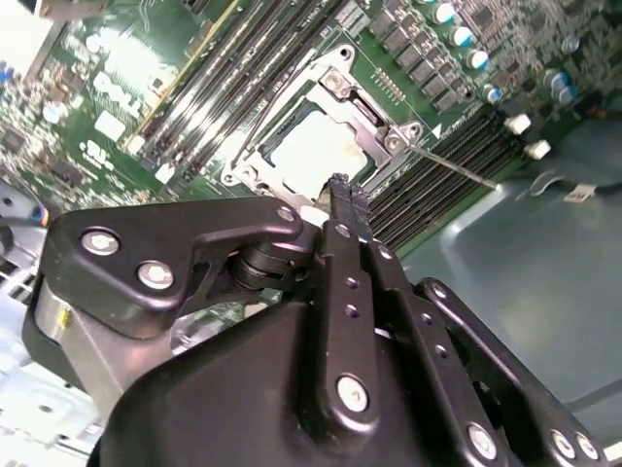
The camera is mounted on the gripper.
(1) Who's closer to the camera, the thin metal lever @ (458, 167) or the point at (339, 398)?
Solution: That's the point at (339, 398).
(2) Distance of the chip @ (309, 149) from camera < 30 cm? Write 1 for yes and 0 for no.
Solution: 1
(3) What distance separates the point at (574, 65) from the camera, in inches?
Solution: The camera is 7.7 in from the point at (574, 65).
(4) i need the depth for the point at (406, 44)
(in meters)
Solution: It's roughly 0.188 m from the lens.
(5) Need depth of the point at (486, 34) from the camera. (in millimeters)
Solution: I'd say 187 mm.
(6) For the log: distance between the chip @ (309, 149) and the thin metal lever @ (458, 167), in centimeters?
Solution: That's roughly 8.7 cm.
